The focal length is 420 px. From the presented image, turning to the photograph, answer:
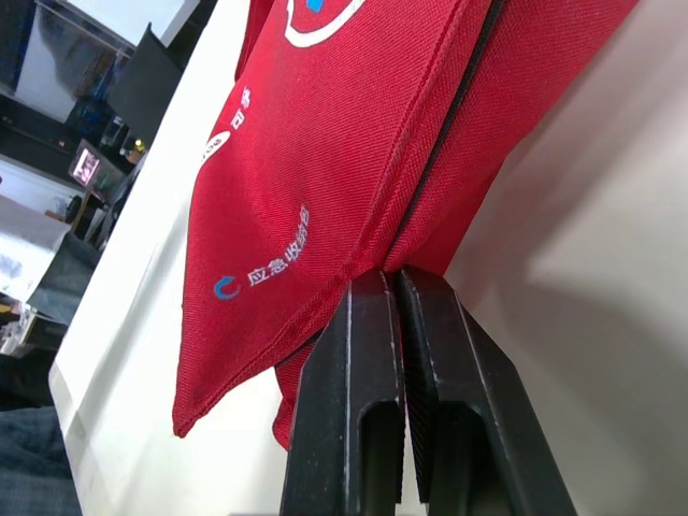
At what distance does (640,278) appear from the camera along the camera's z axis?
0.292ft

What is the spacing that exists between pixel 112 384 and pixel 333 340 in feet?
1.224

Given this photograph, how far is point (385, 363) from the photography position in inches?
2.45

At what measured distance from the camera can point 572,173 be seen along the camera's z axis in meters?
0.108

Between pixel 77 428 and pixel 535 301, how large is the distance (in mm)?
431

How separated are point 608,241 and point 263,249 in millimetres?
100

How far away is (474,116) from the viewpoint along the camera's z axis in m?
0.076

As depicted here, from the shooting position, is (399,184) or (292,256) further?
(292,256)

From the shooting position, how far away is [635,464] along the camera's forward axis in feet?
0.258

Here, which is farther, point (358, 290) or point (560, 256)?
point (560, 256)

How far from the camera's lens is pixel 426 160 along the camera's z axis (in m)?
0.078

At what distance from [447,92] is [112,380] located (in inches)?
15.67

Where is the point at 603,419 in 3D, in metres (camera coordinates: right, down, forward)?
(0.053, 0.033, 0.084)

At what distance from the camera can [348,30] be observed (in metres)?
0.112

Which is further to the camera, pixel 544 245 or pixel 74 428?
pixel 74 428

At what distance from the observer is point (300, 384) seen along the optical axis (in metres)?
0.064

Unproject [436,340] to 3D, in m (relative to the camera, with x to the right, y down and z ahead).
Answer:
(0.015, 0.013, 0.066)

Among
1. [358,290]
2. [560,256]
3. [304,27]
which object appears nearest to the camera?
[358,290]

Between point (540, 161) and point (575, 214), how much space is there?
0.020m

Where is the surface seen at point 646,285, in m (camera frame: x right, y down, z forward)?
(0.064, 0.006, 0.088)

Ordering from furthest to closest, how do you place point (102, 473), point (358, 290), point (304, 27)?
point (102, 473) > point (304, 27) > point (358, 290)

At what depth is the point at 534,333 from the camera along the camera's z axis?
101mm
